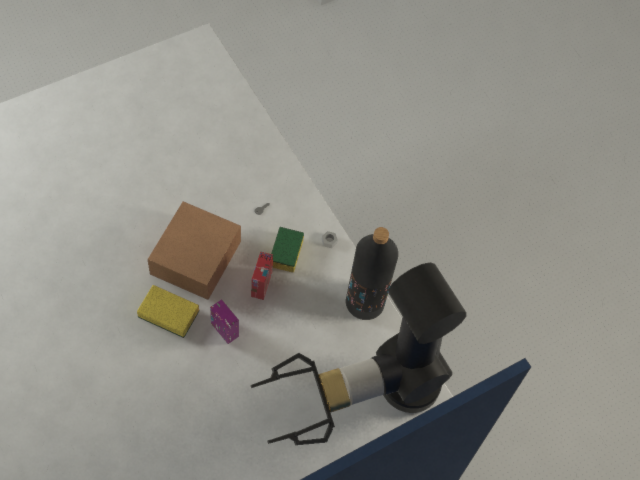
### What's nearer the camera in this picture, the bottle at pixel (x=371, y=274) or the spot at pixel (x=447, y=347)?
the bottle at pixel (x=371, y=274)

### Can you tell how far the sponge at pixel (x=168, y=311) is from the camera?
2.2 m

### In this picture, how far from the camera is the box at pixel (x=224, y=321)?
2.2 m

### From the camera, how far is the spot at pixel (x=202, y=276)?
2.2 m

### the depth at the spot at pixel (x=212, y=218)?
2.3 m

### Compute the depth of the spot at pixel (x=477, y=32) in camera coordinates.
3.6 m

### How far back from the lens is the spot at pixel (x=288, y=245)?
2.3 m

